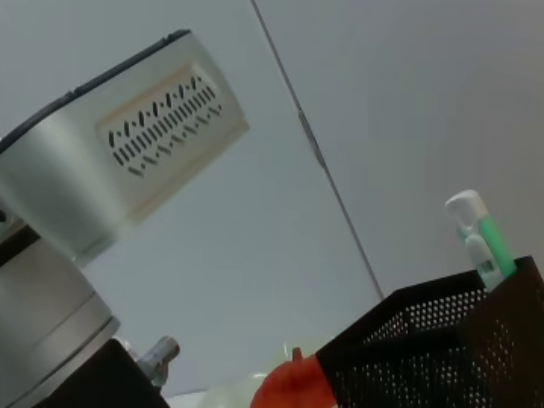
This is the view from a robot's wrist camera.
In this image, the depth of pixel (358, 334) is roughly 41.4 centimeters.
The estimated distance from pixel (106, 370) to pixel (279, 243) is 45.6 centimeters.
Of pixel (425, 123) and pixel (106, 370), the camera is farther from pixel (425, 123).
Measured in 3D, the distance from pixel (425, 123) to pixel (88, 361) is 38.8 centimeters.
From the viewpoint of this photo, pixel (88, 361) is 34.5 centimeters away.
